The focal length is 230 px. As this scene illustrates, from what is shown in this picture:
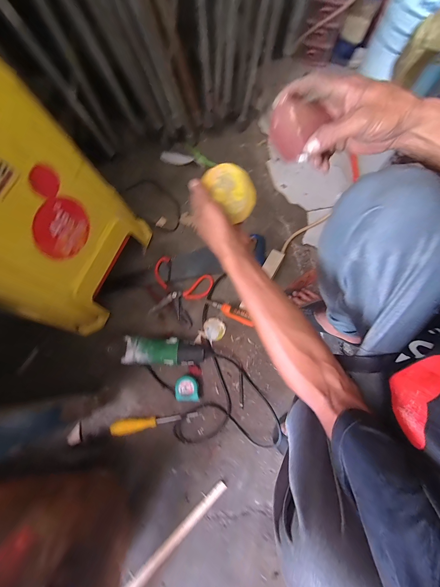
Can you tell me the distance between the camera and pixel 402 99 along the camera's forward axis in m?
0.254

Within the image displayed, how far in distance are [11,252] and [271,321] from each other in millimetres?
415

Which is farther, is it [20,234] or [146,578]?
[146,578]

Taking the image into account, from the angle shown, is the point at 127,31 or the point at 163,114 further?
the point at 163,114

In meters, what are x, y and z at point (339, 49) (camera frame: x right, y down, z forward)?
(0.463, -0.946, 0.890)

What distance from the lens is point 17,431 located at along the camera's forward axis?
34.9cm

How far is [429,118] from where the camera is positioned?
0.863 feet

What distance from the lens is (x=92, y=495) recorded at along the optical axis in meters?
0.368

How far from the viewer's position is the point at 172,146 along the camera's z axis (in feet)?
2.695

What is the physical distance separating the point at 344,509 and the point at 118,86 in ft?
3.037

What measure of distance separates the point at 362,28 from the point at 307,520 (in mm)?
1419

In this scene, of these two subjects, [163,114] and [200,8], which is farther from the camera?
[163,114]

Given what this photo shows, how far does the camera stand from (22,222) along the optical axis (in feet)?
1.179

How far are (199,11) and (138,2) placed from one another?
0.151 metres

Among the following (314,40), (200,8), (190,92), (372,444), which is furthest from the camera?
(314,40)

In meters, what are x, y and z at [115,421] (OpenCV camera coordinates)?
(-0.257, 0.315, 0.565)

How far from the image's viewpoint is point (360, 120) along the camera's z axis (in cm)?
25.9

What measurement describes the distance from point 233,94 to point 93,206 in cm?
64.2

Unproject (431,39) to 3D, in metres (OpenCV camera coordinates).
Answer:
(0.506, -0.608, 0.550)

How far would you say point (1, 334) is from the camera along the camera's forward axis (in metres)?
0.746

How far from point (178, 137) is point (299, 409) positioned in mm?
879

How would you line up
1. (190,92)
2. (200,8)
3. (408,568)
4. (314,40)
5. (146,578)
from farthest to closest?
1. (314,40)
2. (190,92)
3. (200,8)
4. (146,578)
5. (408,568)

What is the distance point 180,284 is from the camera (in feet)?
2.209
